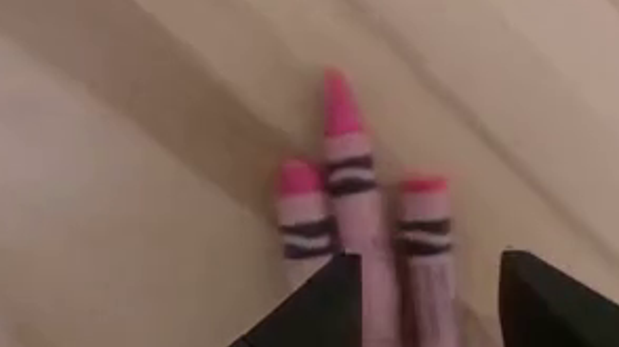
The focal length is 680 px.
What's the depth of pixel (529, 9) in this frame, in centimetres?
Looks like 13 cm.
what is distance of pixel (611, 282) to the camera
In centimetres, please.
Its depth is about 13 cm.
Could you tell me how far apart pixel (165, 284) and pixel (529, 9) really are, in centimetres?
approx 9 cm
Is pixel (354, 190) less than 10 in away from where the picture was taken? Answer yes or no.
yes
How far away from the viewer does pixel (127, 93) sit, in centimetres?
It's 12 cm away.
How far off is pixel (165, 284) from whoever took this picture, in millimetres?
Roughly 126 mm from the viewpoint.
